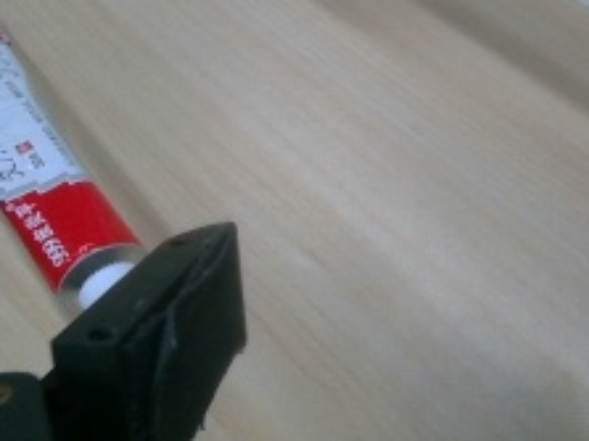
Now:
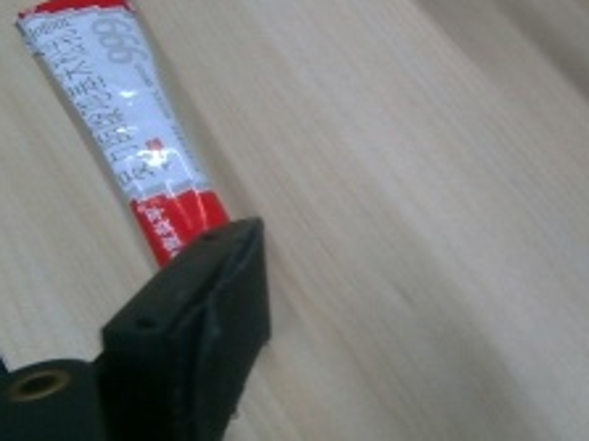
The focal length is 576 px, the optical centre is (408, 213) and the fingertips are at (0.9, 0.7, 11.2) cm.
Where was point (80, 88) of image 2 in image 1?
out of view
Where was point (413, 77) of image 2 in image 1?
[298, 52]
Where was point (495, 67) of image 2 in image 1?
[380, 29]
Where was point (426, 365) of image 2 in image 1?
[347, 323]
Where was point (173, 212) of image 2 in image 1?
[45, 206]
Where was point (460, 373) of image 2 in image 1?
[387, 325]
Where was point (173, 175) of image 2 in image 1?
[45, 172]
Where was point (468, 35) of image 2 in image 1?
[349, 6]
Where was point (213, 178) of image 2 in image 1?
[93, 172]
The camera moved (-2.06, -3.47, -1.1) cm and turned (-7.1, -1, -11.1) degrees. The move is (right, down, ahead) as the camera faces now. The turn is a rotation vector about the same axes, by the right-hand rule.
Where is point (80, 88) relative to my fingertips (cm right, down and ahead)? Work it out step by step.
Same point in image 1: out of view, so can't triangulate
Depth ≈ 16.0 cm
Right of the camera = (x - centre x) * depth / focal length = (80 - 408) * 16.0 / 576 = -9.1 cm
Down from the camera = (y - centre y) * depth / focal length = (88 - 213) * 16.0 / 576 = -3.5 cm
Offset = (right, down, depth) - fingertips = (-9.1, -3.5, 16.0) - (0.9, 0.7, 11.2) = (-10.0, -4.2, 4.8) cm
Would the fingertips close on that exact spot? no
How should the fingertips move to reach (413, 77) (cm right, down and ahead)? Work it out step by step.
Same point in image 1: (298, 52)
Lens distortion: small
With the camera's turn undone = (298, 52) rotated by (7.1, 1, 11.1) degrees = (345, -46)
Disparity in y = -46 - 77 = -123 px
Pixels from centre = -46 - 213 = -259 px
Depth = (focal length * move down - pixels from centre * move ahead) / disparity = (576 * (-3.47) - (-259) * (-1.1)) / (-123) = (-1998.72 - 284.9) / (-123) = -2283.62 / (-123) = 18.6 cm
Right of the camera = (x - centre x) * depth / focal length = (413 - 408) * 18.6 / 576 = 0.2 cm
Down from the camera = (y - centre y) * depth / focal length = (77 - 213) * 18.6 / 576 = -4.4 cm
Offset = (right, down, depth) - fingertips = (0.2, -4.4, 18.6) - (0.9, 0.7, 11.2) = (-0.7, -5.1, 7.4) cm
Would the fingertips close on that exact spot? no
